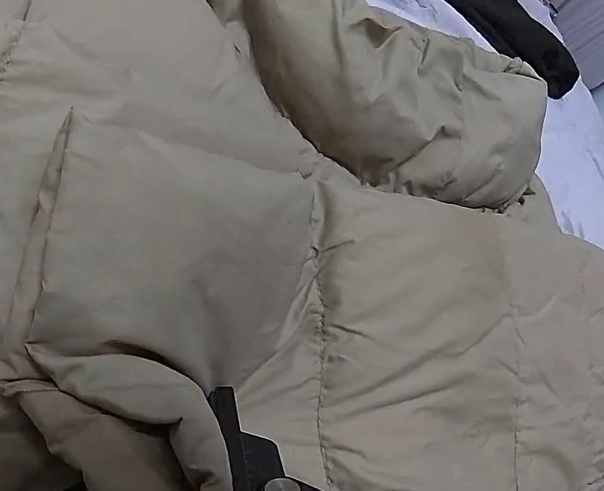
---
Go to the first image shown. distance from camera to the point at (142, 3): 13cm.
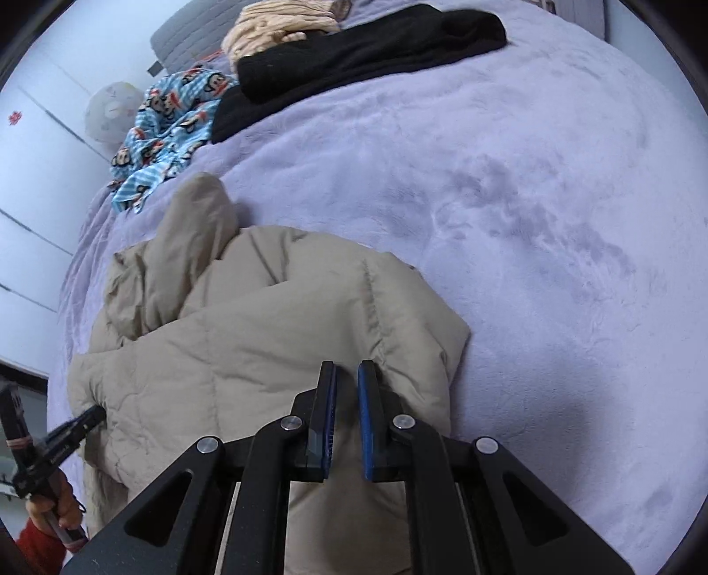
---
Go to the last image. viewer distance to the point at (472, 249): 14cm.
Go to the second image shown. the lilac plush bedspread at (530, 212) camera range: 13cm.
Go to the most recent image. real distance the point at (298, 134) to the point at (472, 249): 23cm.
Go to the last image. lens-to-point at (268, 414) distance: 12cm.
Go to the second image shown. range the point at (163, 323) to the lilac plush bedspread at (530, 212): 29cm.
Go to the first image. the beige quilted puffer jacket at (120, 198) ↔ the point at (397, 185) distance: 14cm.
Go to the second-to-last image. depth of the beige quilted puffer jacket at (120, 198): 10cm.
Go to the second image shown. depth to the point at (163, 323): 19cm.
